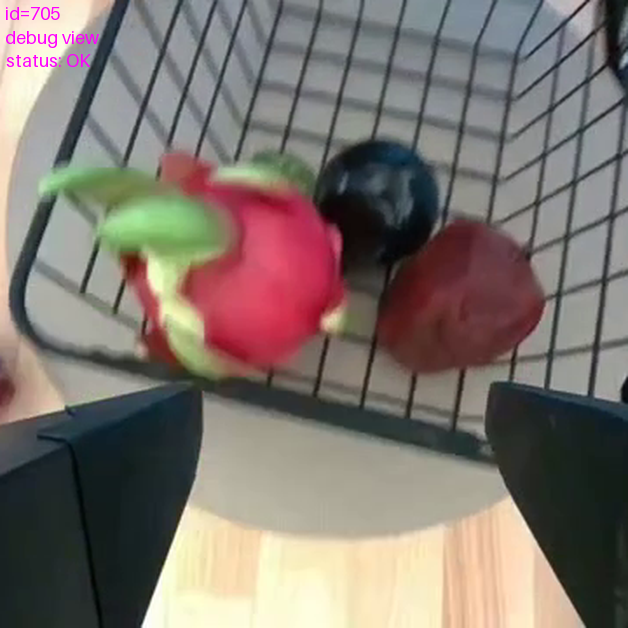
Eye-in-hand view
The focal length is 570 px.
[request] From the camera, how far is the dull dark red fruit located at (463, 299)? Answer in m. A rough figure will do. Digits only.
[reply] 0.25
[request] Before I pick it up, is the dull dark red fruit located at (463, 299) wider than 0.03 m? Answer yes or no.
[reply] yes
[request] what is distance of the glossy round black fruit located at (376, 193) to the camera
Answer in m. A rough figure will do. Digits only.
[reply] 0.28
